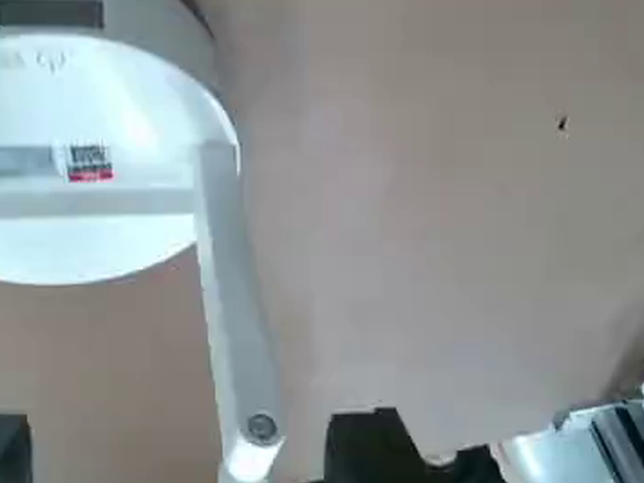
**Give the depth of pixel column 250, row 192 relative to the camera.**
Approximately 29.6cm.

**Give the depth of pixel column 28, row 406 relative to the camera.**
Approximately 41.2cm.

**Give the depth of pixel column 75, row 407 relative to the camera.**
Approximately 42.6cm.

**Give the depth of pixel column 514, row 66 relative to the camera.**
Approximately 27.2cm.

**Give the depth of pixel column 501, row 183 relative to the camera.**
Approximately 33.3cm.

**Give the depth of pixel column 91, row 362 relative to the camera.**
Approximately 38.5cm.

